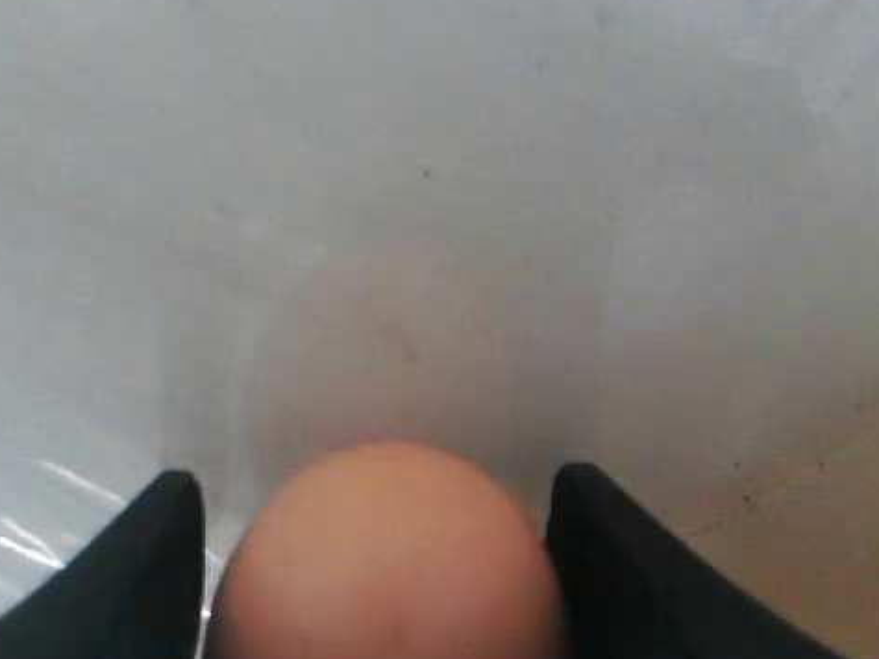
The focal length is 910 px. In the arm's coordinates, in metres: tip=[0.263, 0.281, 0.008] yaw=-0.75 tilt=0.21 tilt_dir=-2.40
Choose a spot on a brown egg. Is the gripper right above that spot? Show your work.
Brown egg: pixel (382, 617)
Where the gripper would land: (380, 524)
Error right in the picture ≈ 0.000 m
Error up in the picture ≈ 0.013 m (as if seen from straight overhead; perspective puts the point's pixel below the landing spot)
Picture right, in the arm's axes = (cos(yaw), sin(yaw)) = (cos(-0.75), sin(-0.75)) = (0.732, -0.682)
Picture up, in the arm's axes = (-sin(yaw), cos(yaw)) = (0.682, 0.732)
Move = error right × picture right + error up × picture up = 0.000 × (0.732, -0.682) + 0.013 × (0.682, 0.732) = (0.009, 0.010) m
Target = tip + move = (0.263, 0.281) + (0.009, 0.010) = (0.272, 0.291) m
Length of the move = √(0.009² + 0.010²) = 0.013 m
Lined up (within 0.02 m)? 0.013 < 0.02, so yes
